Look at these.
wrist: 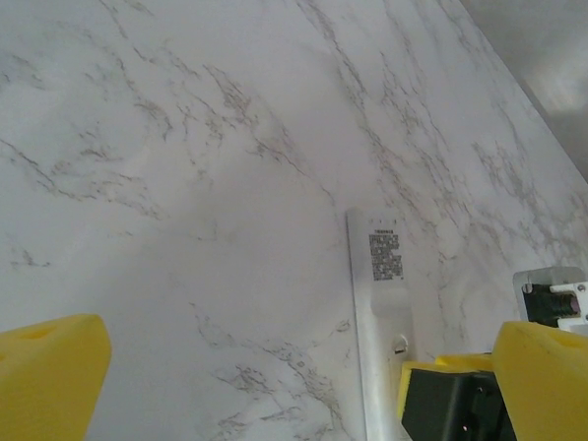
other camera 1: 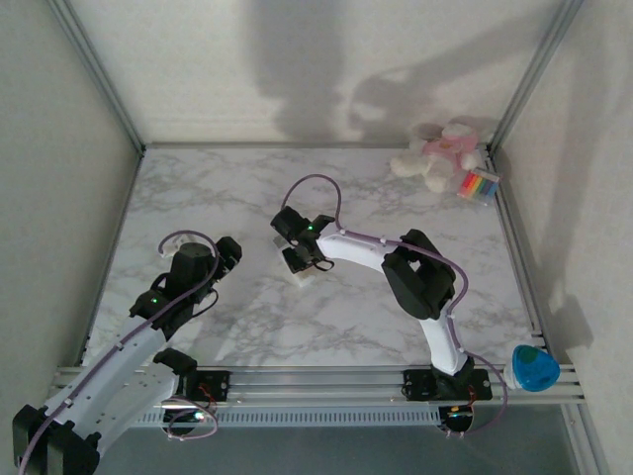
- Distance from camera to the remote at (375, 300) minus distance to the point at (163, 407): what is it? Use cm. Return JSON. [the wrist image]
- {"result_cm": 7.3}
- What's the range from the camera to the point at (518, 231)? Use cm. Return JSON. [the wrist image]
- {"result_cm": 45.5}
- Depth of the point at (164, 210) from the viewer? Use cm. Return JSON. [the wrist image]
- {"result_cm": 22.1}
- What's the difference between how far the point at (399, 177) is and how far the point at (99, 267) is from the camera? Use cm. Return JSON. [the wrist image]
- {"result_cm": 14.7}
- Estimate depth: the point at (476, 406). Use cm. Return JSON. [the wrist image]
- {"result_cm": 21.0}
